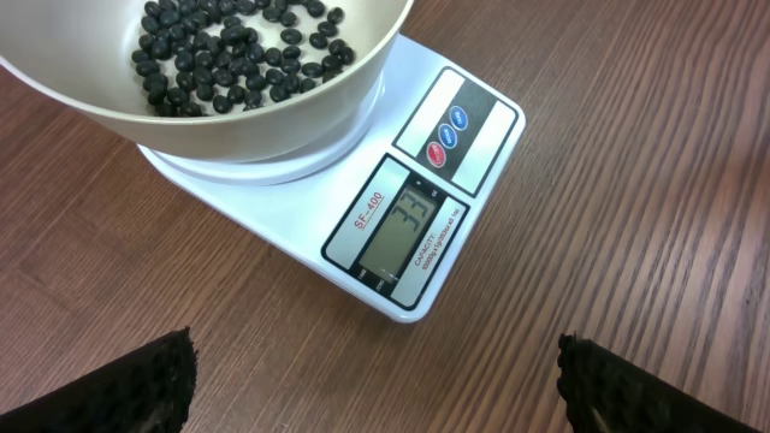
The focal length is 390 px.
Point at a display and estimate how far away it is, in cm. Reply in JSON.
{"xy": [383, 257], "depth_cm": 20.1}
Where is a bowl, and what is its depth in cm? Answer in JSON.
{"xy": [67, 37], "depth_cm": 16.8}
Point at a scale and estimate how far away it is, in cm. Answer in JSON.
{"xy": [367, 202], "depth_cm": 20.7}
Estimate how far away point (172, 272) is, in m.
0.207
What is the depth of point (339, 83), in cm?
13.4
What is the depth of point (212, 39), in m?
0.205
